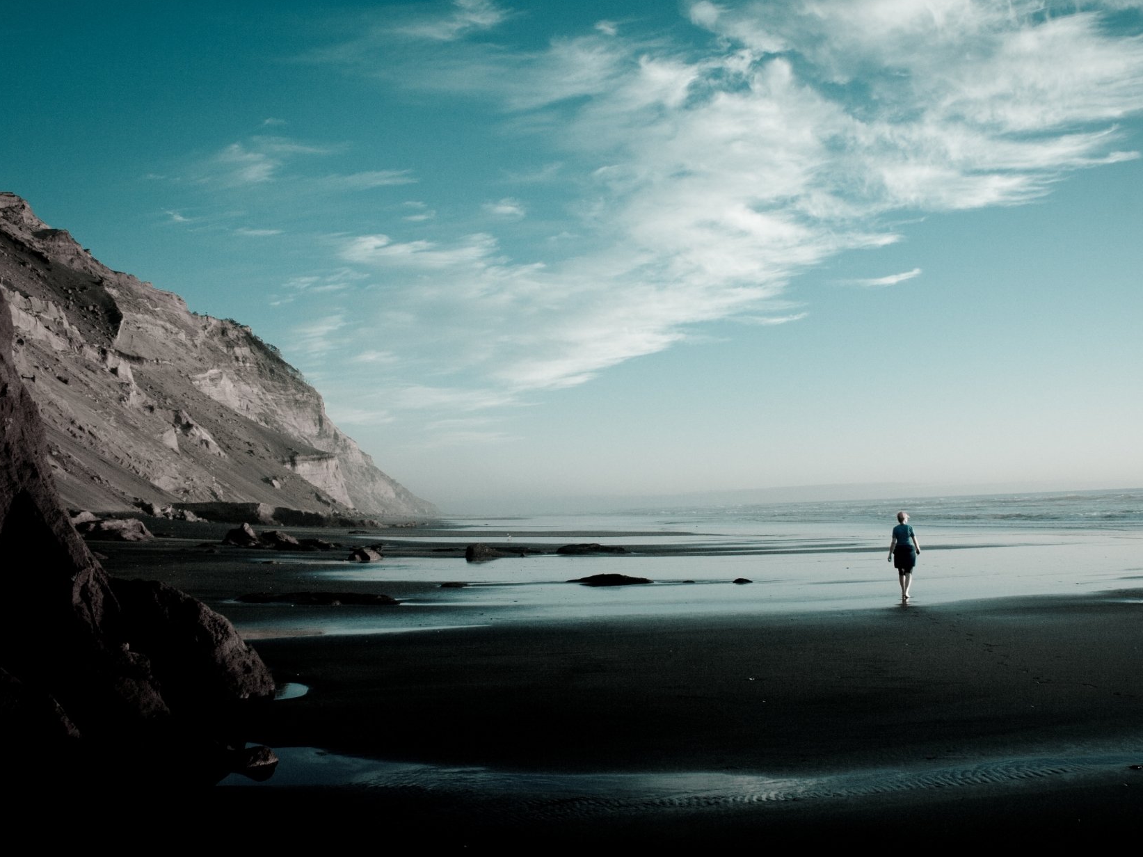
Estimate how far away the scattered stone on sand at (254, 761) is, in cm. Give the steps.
Edges: (230, 762), (278, 762)
True size ~ 28.3 cm
Size in the image = 278 - 230 = 48 px
Focal length ~ 890 px
Distance = focal length * true size / size in the image = 890 * 28.3 / 48 = 524.7 cm
